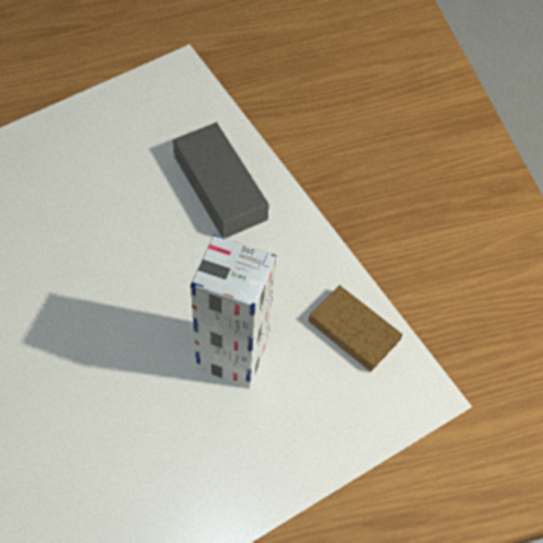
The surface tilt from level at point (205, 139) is 0°.
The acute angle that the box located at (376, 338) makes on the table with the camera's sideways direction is 42°.
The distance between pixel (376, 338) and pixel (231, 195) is 6.7 inches.
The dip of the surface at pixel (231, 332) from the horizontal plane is 90°.
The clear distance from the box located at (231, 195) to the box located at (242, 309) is 3.2 inches.
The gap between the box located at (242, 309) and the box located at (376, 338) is 1.5 inches.
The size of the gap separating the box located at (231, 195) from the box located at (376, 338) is 3.5 inches.
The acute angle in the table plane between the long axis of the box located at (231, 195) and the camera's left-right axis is 62°.
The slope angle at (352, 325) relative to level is 0°.
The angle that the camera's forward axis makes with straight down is 30°.
